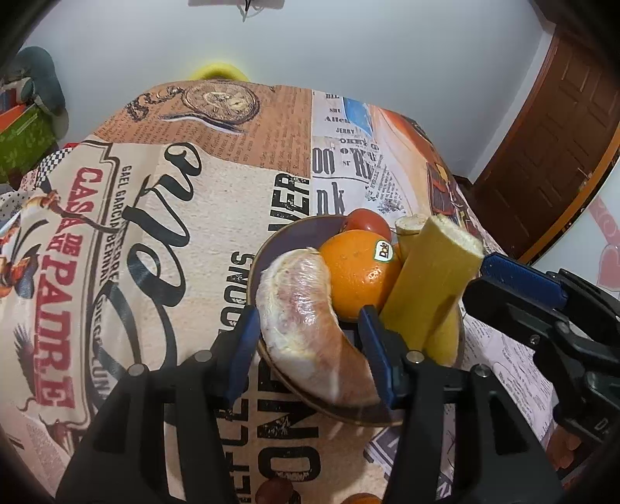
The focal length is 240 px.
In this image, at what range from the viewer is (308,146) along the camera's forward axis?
1.045 ft

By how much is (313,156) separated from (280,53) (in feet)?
3.018

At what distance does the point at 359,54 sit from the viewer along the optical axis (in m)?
0.865

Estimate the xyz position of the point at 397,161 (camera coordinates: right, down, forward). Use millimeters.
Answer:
(135, -137, 335)

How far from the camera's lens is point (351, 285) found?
0.144m

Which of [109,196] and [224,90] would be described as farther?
[224,90]

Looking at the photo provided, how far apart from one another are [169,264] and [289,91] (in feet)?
1.339

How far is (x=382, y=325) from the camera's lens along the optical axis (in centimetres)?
9.7

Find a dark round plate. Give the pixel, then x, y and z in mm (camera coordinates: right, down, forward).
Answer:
(278,240), at (-25, -7, 192)

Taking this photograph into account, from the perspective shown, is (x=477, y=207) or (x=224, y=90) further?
(x=477, y=207)

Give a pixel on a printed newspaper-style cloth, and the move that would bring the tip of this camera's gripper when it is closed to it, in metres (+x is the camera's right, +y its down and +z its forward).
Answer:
[155, 232], offset (-0.130, -0.050, 0.040)

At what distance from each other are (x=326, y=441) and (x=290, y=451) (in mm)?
25

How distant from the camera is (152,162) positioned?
0.683ft

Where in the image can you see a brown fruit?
(274,491)

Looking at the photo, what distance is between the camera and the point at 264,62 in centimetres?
82.4

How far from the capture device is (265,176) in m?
0.258

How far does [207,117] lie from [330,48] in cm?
97.0

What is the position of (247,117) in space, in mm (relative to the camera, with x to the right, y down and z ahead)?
(-94, -199, 311)

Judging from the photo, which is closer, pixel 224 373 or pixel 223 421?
pixel 224 373

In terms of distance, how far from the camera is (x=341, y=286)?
14.5cm

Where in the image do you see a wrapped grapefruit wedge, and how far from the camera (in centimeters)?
[303, 321], 13.0 centimeters

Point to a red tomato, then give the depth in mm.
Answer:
(365, 221), 198 mm
